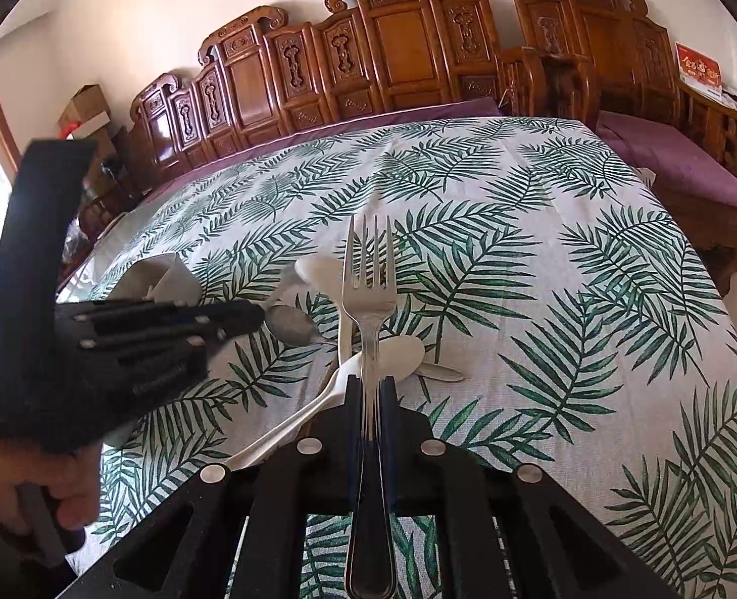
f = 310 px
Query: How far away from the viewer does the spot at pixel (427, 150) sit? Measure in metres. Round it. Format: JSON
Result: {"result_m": 0.41}
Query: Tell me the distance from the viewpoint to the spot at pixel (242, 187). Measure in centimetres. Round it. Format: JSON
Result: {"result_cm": 52}
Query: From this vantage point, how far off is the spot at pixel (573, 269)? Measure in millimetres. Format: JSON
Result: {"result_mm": 205}
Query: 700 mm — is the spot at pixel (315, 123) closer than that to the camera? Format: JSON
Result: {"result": false}
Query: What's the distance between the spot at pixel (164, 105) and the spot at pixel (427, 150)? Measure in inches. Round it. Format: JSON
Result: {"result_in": 68}
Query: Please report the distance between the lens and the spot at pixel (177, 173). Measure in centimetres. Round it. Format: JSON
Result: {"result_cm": 147}
